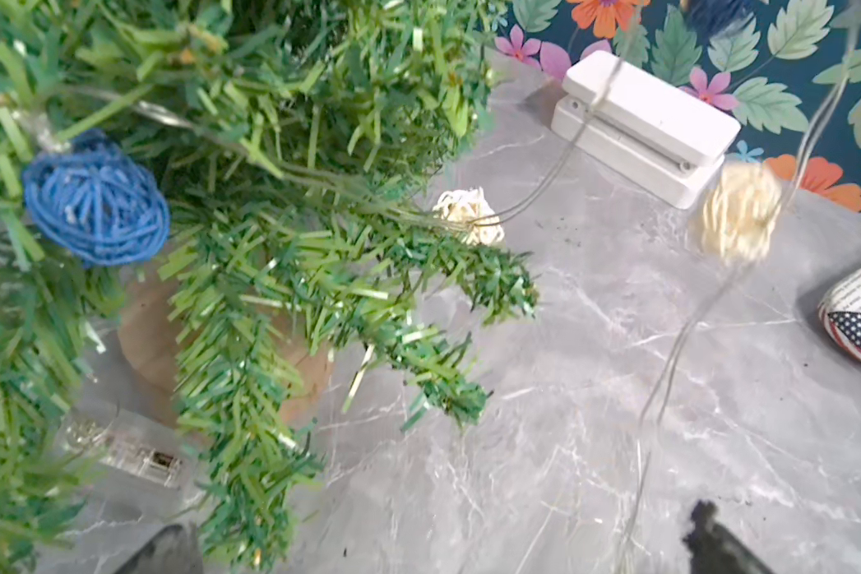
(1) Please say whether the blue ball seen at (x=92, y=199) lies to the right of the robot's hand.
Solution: No.
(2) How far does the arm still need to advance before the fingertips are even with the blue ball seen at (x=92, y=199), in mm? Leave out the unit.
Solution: 47
